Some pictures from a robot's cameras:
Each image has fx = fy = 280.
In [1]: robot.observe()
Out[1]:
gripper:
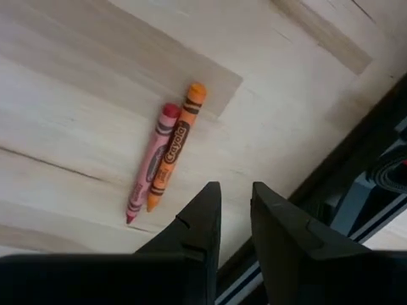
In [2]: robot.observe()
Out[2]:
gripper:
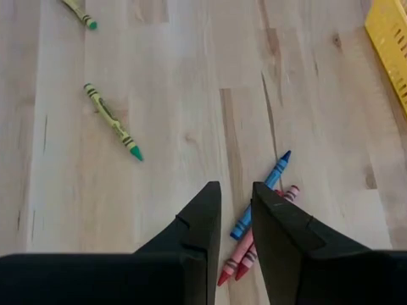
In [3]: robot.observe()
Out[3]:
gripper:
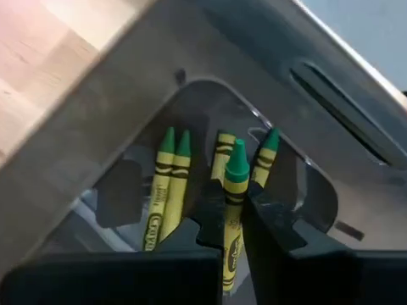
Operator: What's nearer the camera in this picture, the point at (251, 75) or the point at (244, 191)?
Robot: the point at (244, 191)
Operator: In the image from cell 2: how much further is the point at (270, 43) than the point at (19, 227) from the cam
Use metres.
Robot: about 0.039 meters
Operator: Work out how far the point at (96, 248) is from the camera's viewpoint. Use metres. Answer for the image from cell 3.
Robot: about 0.154 meters
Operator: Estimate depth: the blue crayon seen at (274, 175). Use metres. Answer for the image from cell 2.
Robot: about 0.239 meters
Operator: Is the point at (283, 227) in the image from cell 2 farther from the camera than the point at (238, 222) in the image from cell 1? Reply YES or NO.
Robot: NO
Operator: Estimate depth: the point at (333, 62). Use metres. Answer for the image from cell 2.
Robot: about 0.272 meters
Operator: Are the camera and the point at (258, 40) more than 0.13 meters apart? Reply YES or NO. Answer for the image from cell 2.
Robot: YES
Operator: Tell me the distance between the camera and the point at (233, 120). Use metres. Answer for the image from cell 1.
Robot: about 0.155 meters
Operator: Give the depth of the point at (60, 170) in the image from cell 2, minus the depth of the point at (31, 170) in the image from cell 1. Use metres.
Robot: 0.093 meters
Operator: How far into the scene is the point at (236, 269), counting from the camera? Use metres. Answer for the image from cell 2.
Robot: about 0.225 meters
